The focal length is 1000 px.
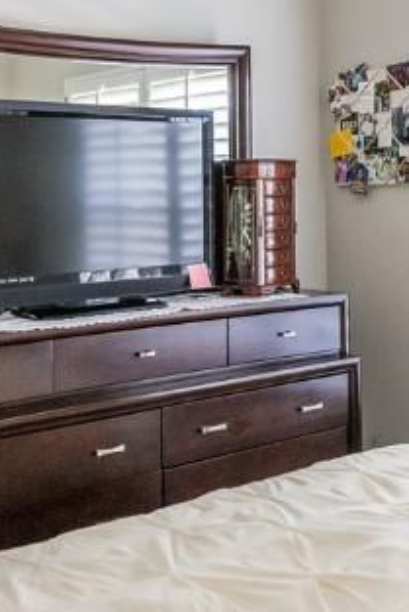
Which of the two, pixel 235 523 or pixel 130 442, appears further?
pixel 130 442

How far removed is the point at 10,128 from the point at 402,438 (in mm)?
2016

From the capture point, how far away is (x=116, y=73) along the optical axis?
3588 mm

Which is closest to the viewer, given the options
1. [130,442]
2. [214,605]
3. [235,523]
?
[214,605]

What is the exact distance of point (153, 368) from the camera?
3.24 metres

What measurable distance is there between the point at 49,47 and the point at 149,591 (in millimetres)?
2185

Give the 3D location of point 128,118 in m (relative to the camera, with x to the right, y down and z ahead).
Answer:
(-0.27, -0.65, 3.48)

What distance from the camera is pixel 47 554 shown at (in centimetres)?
197

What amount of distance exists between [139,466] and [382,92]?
1832 mm

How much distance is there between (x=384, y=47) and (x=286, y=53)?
1.43 feet

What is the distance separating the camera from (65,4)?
3.54m

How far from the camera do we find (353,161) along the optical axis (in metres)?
4.18

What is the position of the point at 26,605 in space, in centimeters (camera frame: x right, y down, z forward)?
(-28, 47, 172)

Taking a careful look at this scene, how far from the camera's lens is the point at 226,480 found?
338 cm

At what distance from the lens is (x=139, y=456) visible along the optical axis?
3.18m

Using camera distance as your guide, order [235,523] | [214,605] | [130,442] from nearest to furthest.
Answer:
[214,605] → [235,523] → [130,442]

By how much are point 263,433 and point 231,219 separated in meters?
0.83

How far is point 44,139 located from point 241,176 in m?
0.83

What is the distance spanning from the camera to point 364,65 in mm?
4091

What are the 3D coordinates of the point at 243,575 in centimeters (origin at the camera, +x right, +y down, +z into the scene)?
(7, 45, 177)

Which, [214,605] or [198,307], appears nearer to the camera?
[214,605]

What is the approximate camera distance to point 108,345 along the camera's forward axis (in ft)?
10.3

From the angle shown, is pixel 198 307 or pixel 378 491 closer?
pixel 378 491
